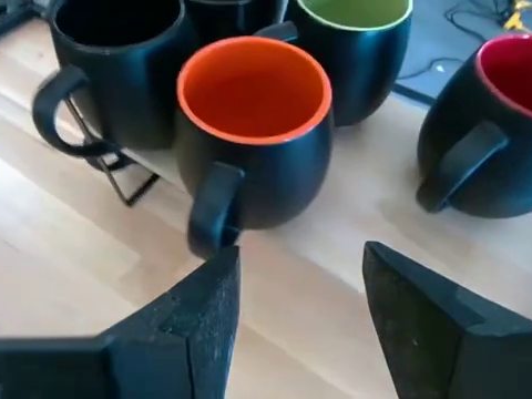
Suppose something hits the black mug near (521, 128) on the side opposite the orange-red-lined mug near (255, 120). Does the black mug near (521, 128) move left or right in the image?
left
To centre the handle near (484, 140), which direction would be counterproductive to pan, right or left?
left
To swap the places of the orange-red-lined mug near (255, 120) and the handle, which way in the image must the handle move, left or right?
left
Would a small move of the gripper to the camera's left take it farther from the black mug near (521, 128)?
yes
